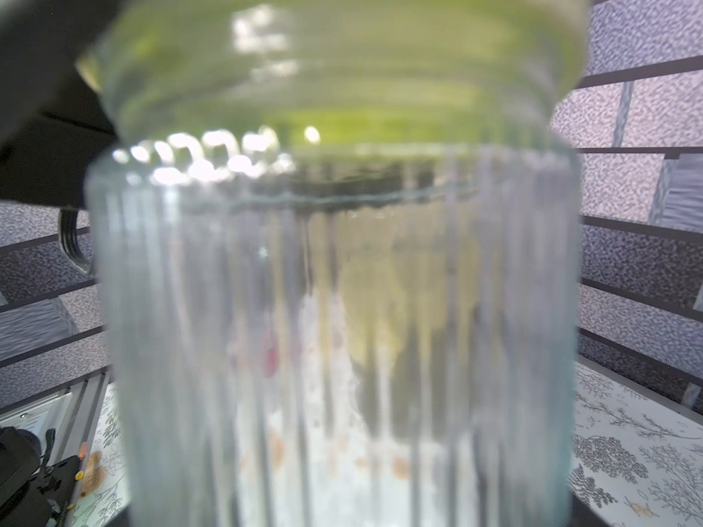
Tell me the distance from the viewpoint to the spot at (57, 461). Approximately 17.9 inches.
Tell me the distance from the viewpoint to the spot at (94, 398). Approximately 22.1 inches.
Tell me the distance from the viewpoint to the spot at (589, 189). Approximately 17.3 inches.
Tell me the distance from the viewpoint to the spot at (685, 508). Approximately 11.7 inches.
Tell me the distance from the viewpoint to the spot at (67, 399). Approximately 22.5 inches.
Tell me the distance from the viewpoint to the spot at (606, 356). Approximately 18.9 inches.
